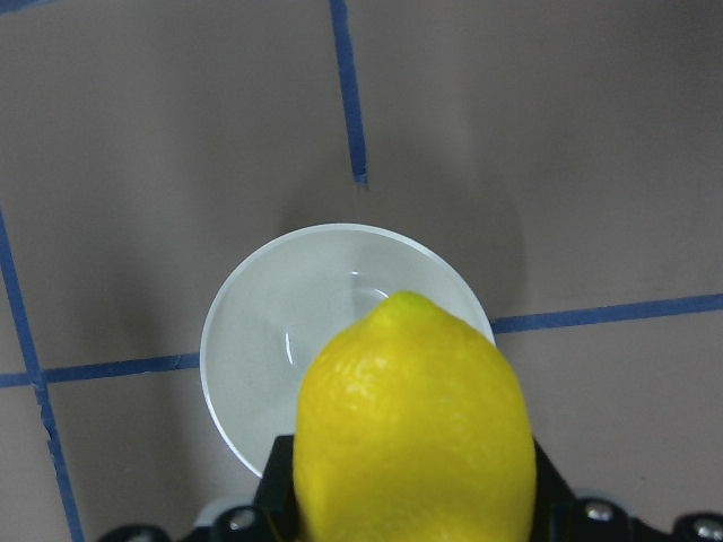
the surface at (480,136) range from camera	30.9 cm.
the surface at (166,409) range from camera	35.9 cm.
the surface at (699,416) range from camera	32.4 cm.
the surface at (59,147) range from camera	33.5 cm.
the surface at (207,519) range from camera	11.1 cm.
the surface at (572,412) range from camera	33.1 cm.
